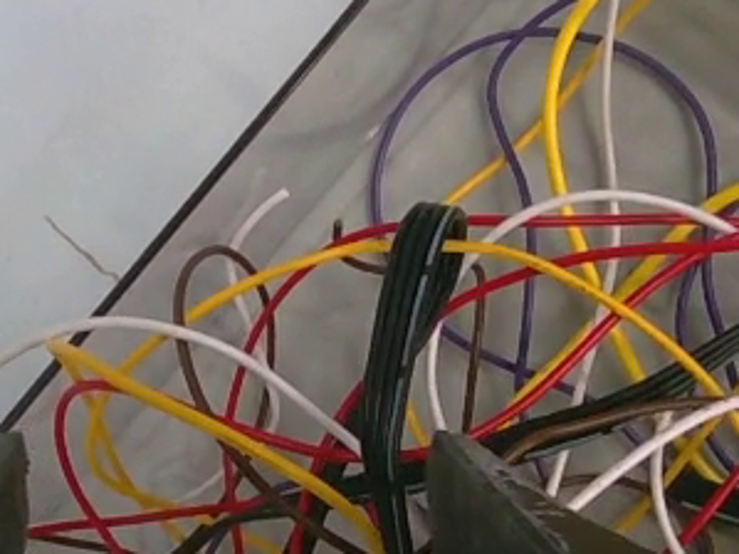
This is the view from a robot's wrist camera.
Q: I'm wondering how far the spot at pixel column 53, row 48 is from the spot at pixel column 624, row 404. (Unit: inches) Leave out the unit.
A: 6.2
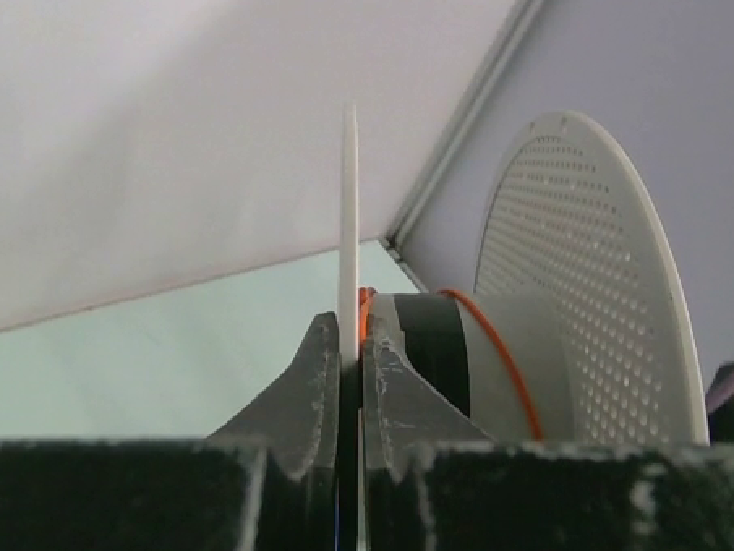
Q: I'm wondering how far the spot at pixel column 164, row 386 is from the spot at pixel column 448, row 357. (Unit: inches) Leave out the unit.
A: 23.8
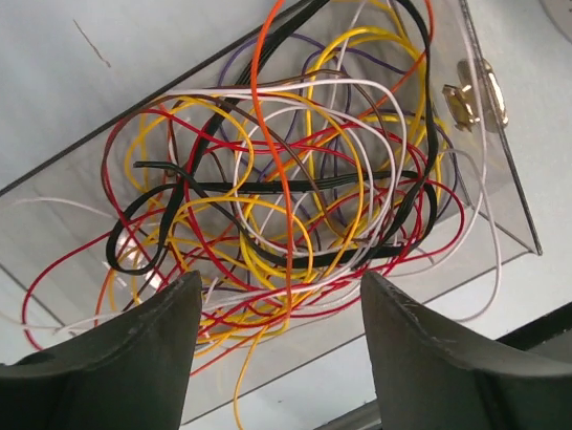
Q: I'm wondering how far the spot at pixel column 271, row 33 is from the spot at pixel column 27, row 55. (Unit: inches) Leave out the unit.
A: 4.8
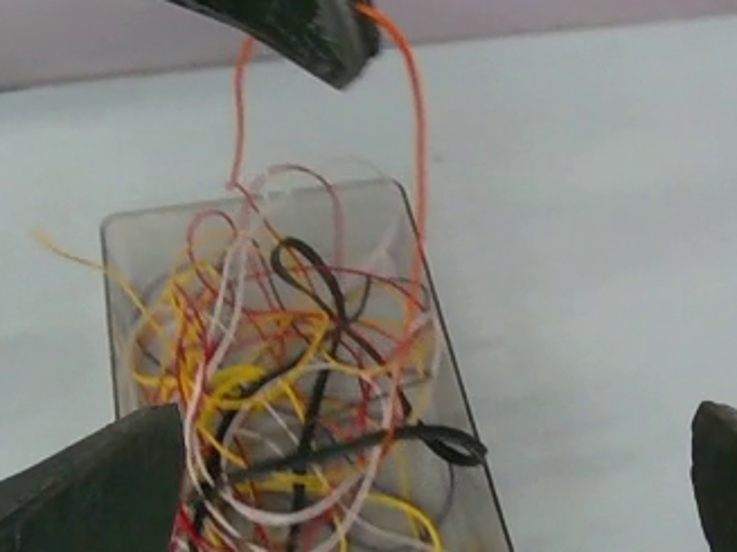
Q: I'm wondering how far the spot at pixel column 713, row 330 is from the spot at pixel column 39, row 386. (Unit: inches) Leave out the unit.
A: 14.9
